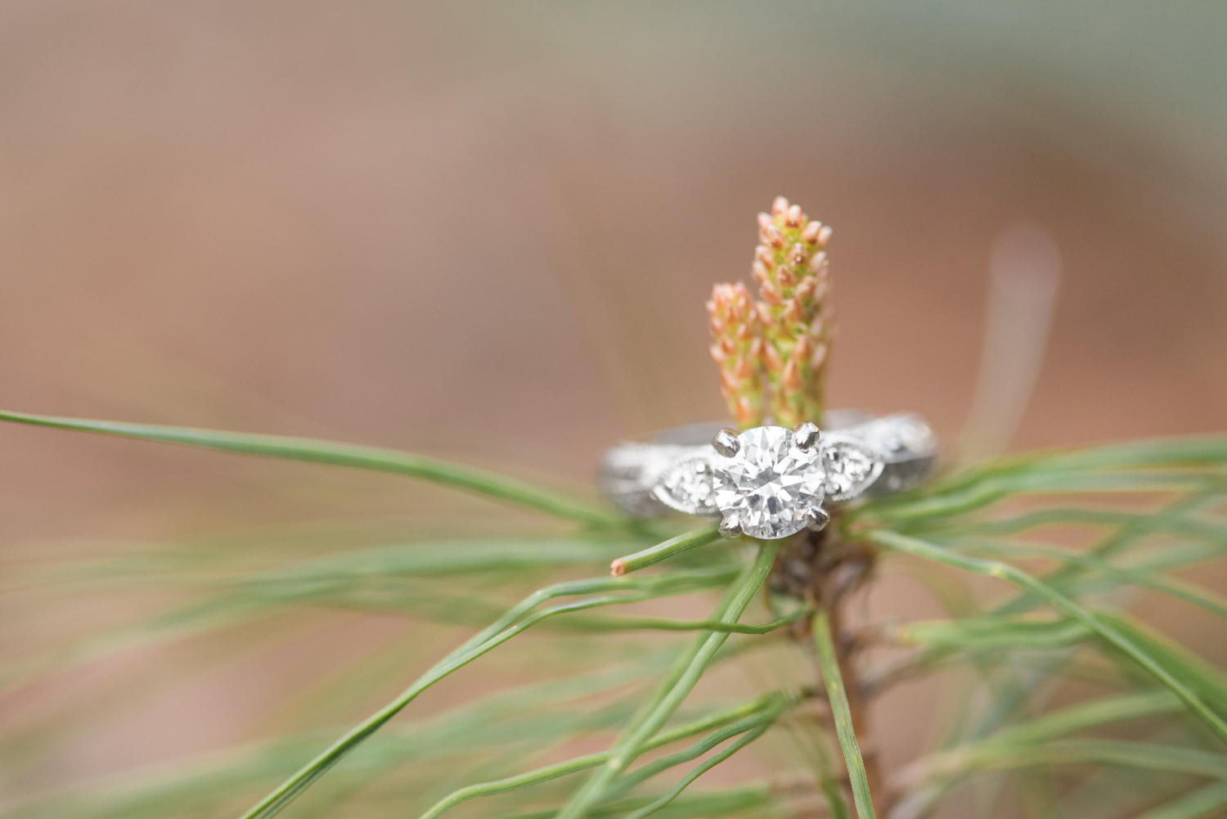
**Question:** Compute the norm of the vector from the pine candle bud near 793,312 to the round center diamond near 770,483. No need to be exact.
**Answer:** 1 cm

**Question:** Report the depth value at the pine candle bud near 793,312. No need to be exact.
**Answer:** 6 cm

**Question:** Give the 3D distance separating the point at 749,495 and the point at 178,570. No need to be exact.
**Answer:** 4 cm

